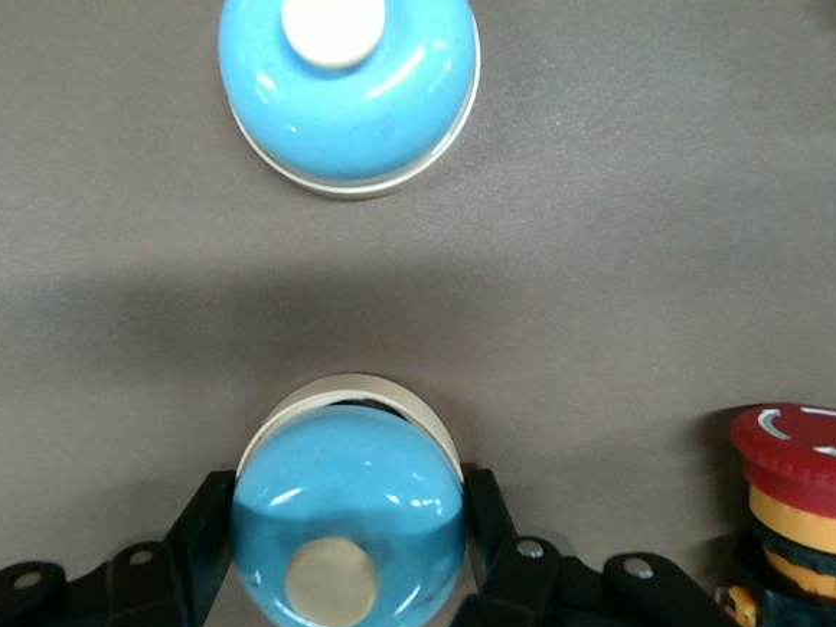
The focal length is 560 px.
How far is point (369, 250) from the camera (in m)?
0.150
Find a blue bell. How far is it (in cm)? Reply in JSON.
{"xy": [350, 536], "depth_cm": 12.0}
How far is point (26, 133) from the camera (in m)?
0.150
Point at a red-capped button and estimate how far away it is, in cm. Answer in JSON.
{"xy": [790, 496], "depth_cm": 12.6}
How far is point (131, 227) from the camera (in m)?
0.151
